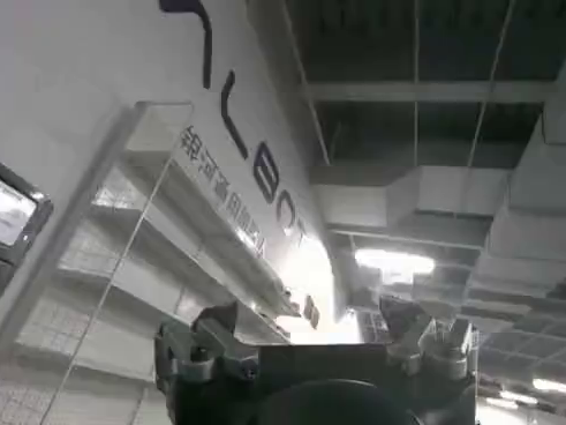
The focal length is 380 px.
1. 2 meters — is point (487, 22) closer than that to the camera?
No
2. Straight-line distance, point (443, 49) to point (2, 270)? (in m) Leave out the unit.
4.03
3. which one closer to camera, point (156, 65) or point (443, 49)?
point (156, 65)
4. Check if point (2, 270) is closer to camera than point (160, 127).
Yes
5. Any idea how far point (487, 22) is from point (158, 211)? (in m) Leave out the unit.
3.39
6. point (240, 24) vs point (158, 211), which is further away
point (240, 24)
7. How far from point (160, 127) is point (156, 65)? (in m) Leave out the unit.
0.36
